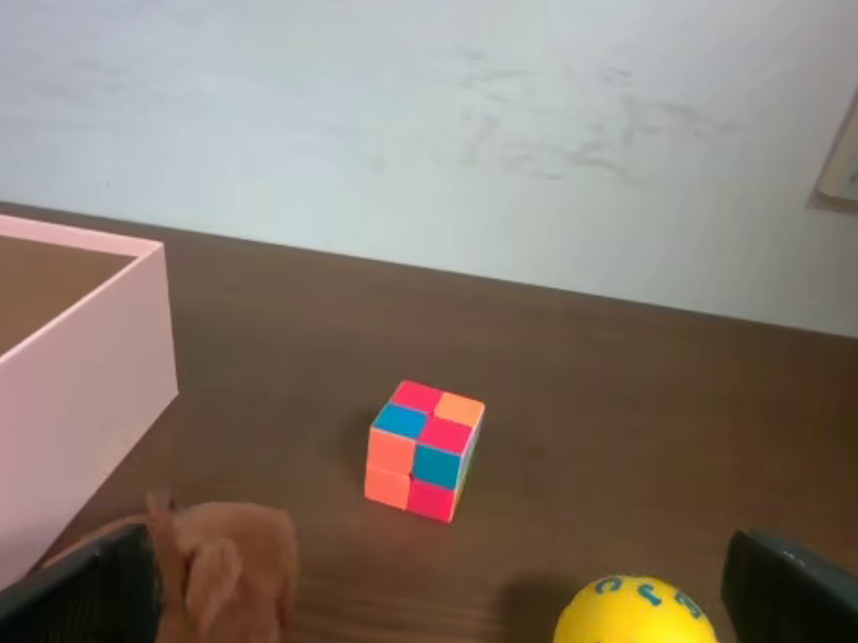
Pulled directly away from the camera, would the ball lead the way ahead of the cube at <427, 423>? no
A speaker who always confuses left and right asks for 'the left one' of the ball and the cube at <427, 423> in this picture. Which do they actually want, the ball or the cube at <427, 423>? the ball
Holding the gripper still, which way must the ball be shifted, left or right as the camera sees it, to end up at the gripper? left
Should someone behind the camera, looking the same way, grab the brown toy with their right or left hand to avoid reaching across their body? left
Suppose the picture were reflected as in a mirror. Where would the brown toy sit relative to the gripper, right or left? right
